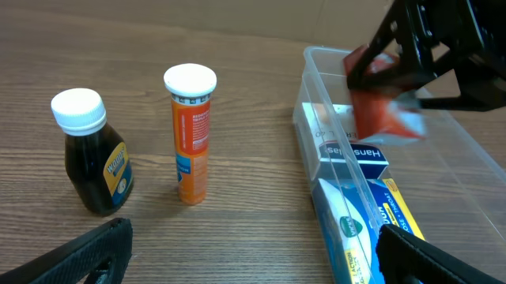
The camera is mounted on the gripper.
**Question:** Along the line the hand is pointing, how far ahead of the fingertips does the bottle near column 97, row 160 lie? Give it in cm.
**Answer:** 9cm.

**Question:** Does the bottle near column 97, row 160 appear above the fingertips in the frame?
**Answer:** Yes.

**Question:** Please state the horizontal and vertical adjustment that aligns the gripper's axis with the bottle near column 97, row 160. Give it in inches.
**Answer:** Left by 5in, then down by 1in.

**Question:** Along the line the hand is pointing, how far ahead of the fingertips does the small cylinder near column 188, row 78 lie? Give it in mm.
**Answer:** 95mm.

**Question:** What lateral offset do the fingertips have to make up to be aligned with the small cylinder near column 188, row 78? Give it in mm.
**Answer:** Left by 42mm.

